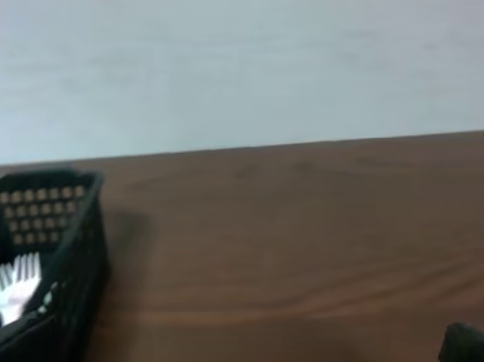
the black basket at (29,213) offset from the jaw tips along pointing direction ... 28 centimeters
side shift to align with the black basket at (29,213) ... left 21 centimeters
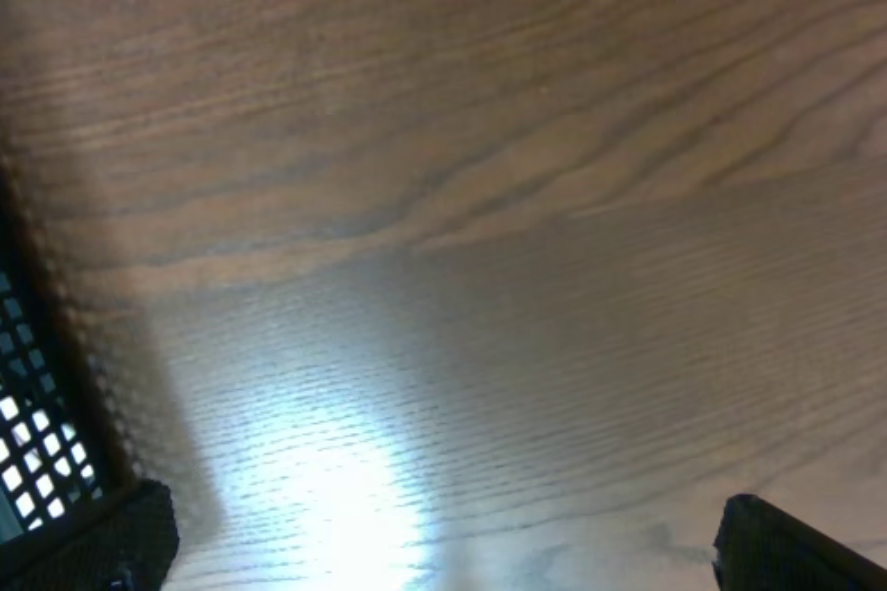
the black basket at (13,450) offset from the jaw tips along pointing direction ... 12 centimeters
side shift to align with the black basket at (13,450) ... left 18 centimeters
